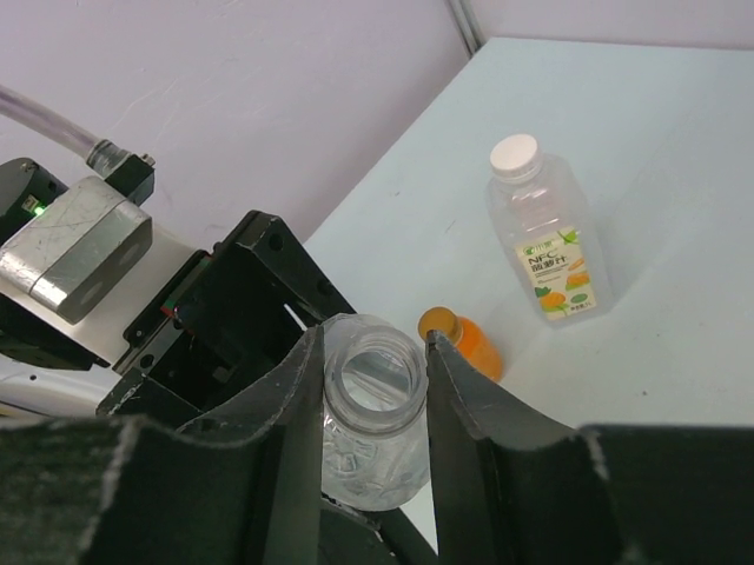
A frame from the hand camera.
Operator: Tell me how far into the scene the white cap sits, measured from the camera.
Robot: roughly 0.357 m
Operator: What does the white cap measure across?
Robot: roughly 0.036 m
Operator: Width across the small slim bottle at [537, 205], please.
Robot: roughly 0.076 m
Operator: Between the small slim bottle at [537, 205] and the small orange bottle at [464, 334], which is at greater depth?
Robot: the small orange bottle
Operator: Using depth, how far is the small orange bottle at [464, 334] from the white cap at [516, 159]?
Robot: roughly 0.177 m
